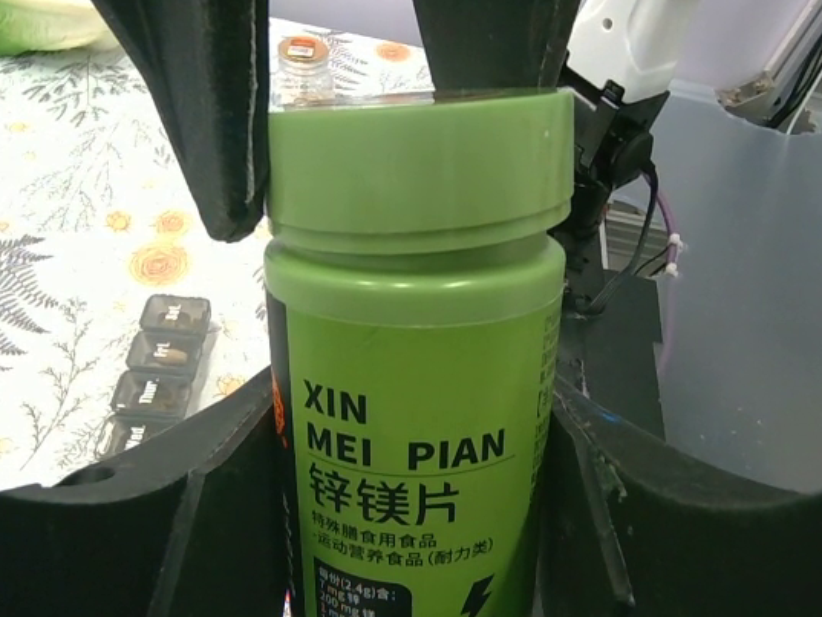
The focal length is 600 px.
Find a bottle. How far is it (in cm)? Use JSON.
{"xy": [417, 265], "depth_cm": 8.0}
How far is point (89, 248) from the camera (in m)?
0.429
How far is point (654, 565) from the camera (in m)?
0.061
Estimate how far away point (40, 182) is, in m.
0.462
